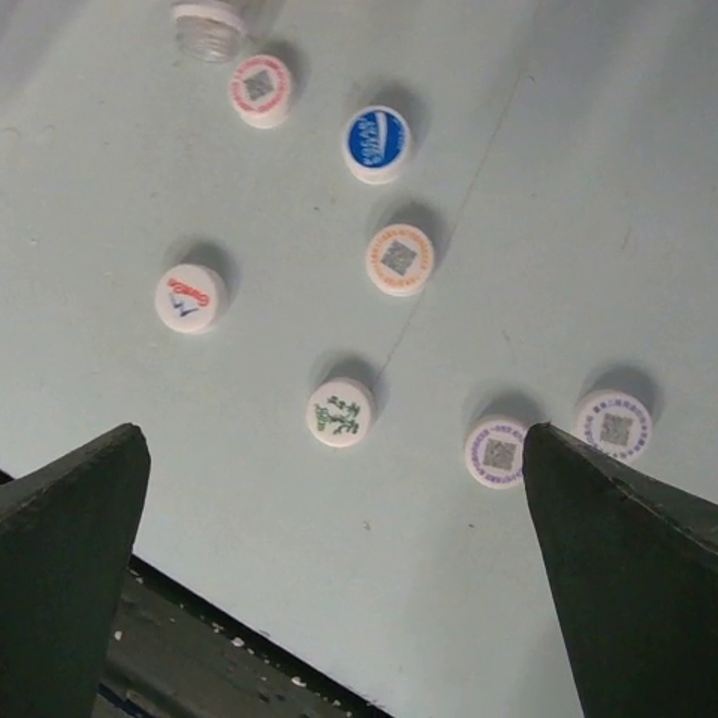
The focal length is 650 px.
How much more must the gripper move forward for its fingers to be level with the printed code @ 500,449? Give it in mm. 58 millimetres
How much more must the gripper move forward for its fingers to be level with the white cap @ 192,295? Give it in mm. 124 millimetres
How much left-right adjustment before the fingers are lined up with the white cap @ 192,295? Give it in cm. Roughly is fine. left 6 centimetres
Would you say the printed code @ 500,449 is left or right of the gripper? right
